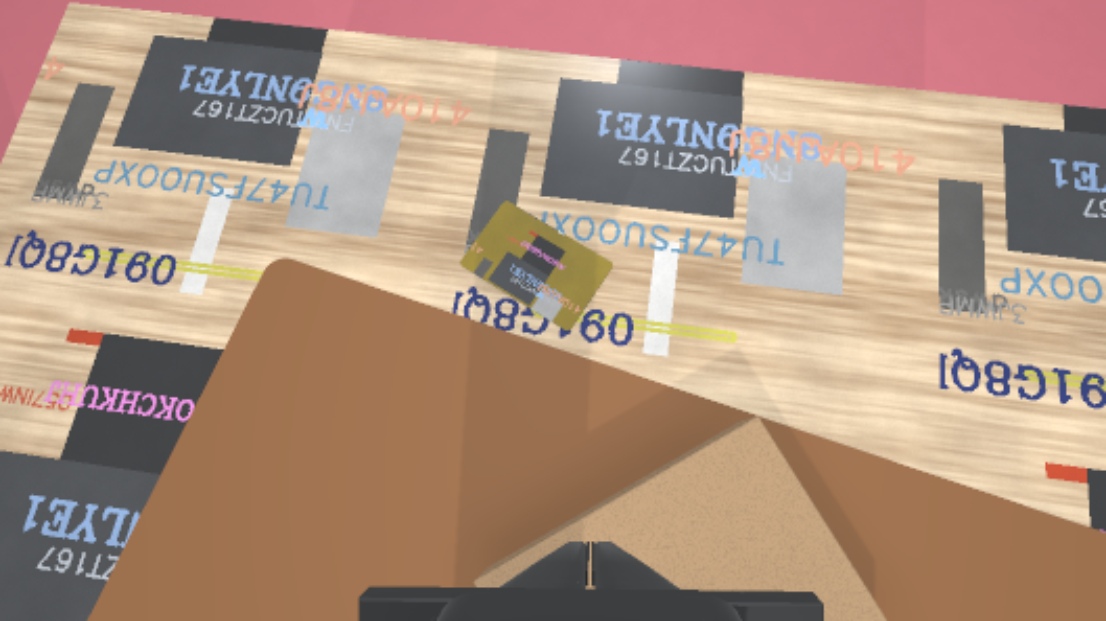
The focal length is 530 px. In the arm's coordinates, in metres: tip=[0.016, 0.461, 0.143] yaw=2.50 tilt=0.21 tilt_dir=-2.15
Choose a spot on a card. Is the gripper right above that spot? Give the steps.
Card: at (536, 264)
Going straight down, the gripper lands at: (593, 515)
Gap right in the image ≈ -0.039 m
Gap up in the image ≈ 0.151 m
Image right, in the arm's axes = (cos(yaw), sin(yaw)) = (cos(2.50), sin(2.50)) = (-0.801, 0.598)
Image up, in the arm's axes = (-sin(yaw), cos(yaw)) = (-0.598, -0.801)
Move = gap right × image right + gap up × image up = -0.039 × (-0.801, 0.598) + 0.151 × (-0.598, -0.801) = (-0.059, -0.144) m
New position = tip + move = (0.016, 0.461) + (-0.059, -0.144) = (-0.043, 0.317) m
Length of the move = √((-0.059)² + (-0.144)²) = 0.156 m
Lined up (within 0.02 m)? 0.156 ≥ 0.02, so no
